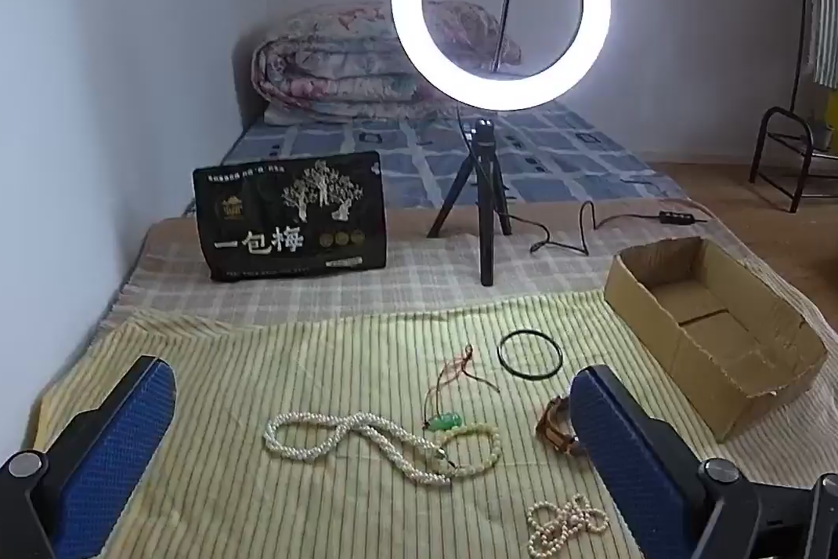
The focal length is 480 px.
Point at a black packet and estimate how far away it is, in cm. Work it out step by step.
Pixel: (297, 215)
Edge pixels: (197, 225), (384, 209)
Apparent span = sqrt((384 - 197)^2 + (225 - 209)^2) = 188 px
Actual span: about 23.5 cm
Depth = focal length * actual span / apparent span = 480 * 23.5 / 188 = 60.0 cm
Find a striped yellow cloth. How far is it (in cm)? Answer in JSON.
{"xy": [236, 548], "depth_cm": 28.7}
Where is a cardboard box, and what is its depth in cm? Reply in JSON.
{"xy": [732, 343], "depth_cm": 42.9}
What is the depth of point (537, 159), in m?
1.028
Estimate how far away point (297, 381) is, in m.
0.448
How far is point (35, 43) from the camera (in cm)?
39.5
